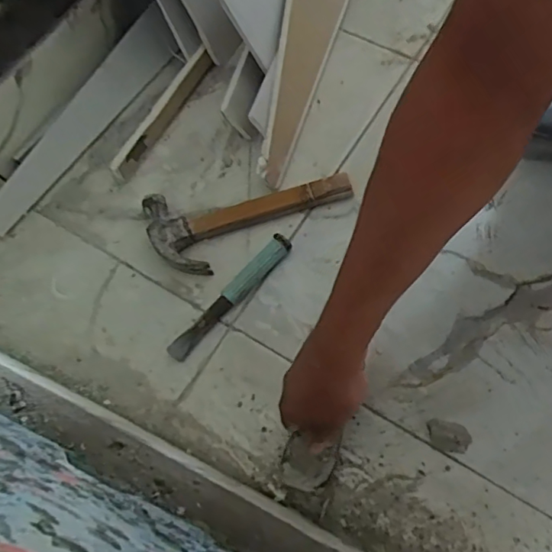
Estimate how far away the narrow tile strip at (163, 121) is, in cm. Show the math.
Endpoints: (207, 52), (115, 178)
Actual size ~ 18.4 cm
Apparent size = sqrt((207 - 115)**2 + (178 - 52)**2) = 156 px
Focal length ~ 520 px
Depth = focal length * actual size / apparent size = 520 * 18.4 / 156 = 61.3 cm
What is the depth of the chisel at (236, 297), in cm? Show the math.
Endpoints: (287, 239), (173, 358)
Actual size ~ 16.9 cm
Apparent size = sqrt((287 - 173)**2 + (358 - 239)**2) = 165 px
Depth = focal length * actual size / apparent size = 520 * 16.9 / 165 = 53.3 cm
